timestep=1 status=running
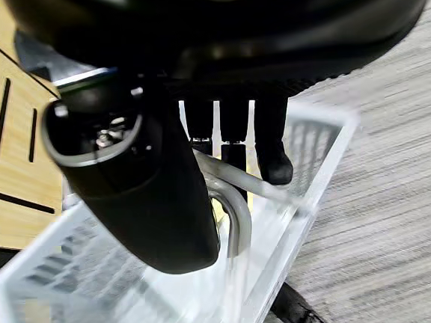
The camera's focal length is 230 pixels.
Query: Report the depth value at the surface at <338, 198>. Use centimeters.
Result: 59.6 cm
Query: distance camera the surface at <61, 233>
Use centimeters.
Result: 25.8 cm
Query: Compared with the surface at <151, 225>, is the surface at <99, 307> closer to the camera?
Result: no
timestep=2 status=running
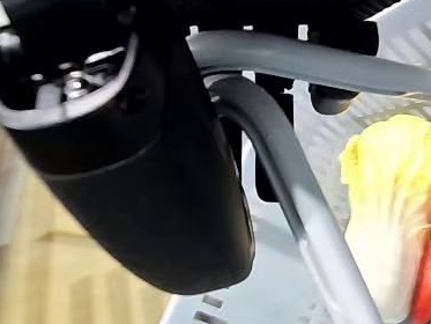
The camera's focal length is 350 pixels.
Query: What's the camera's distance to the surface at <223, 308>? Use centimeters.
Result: 29.5 cm
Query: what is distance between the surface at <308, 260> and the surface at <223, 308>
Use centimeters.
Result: 21.5 cm
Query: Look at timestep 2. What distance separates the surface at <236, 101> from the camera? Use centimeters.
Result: 8.6 cm
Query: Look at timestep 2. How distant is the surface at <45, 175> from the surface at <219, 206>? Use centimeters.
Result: 3.1 cm
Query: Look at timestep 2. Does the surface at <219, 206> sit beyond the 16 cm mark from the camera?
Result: no
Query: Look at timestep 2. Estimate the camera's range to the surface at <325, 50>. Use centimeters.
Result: 8.6 cm
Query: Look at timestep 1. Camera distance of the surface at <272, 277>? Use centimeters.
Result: 19.2 cm
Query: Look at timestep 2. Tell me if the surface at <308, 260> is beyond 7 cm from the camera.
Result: yes
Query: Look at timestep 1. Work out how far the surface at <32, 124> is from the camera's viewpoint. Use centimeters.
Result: 71.6 cm
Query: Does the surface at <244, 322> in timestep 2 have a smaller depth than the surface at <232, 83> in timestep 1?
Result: no
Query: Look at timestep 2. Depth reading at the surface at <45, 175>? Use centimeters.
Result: 5.8 cm
